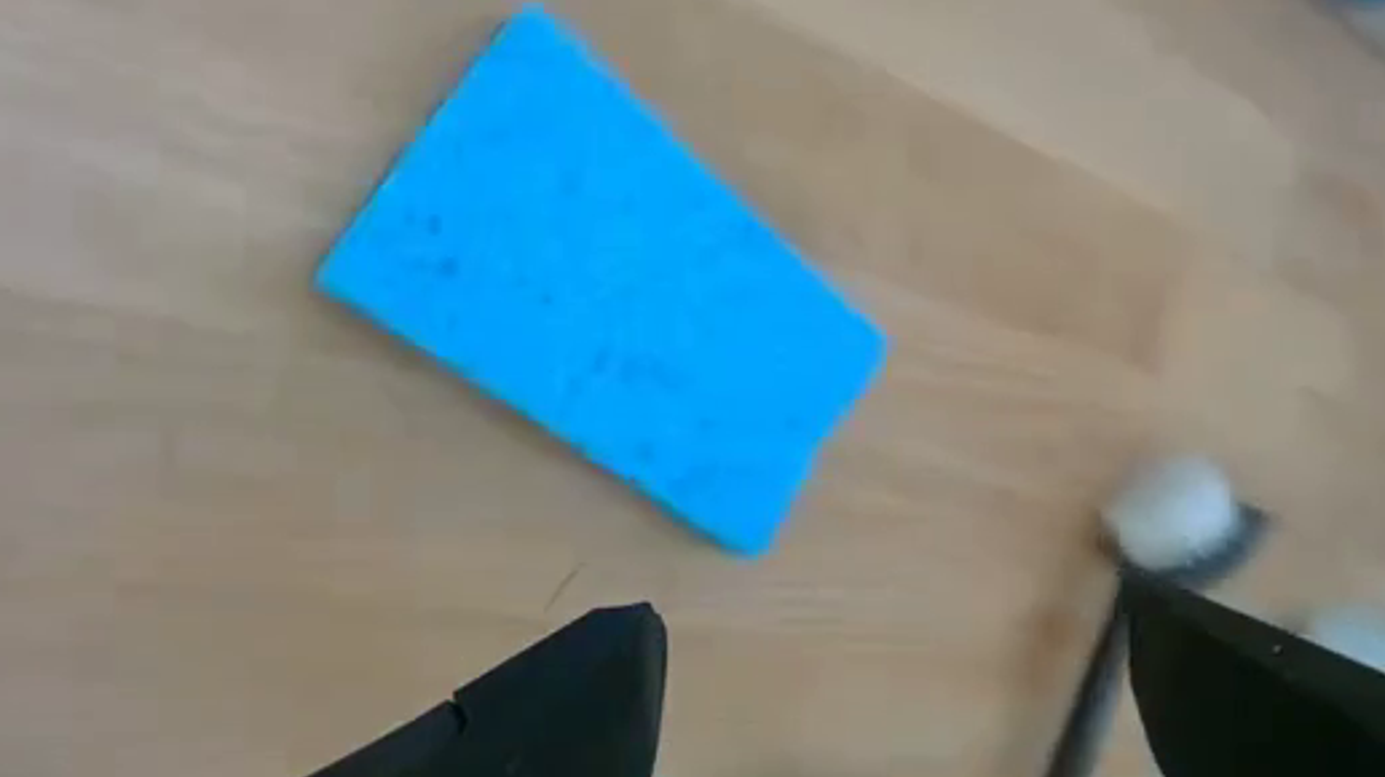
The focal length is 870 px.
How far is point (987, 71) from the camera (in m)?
0.23
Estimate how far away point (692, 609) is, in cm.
21.0
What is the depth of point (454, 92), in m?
0.15
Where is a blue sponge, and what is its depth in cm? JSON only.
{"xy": [604, 387], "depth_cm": 17.6}
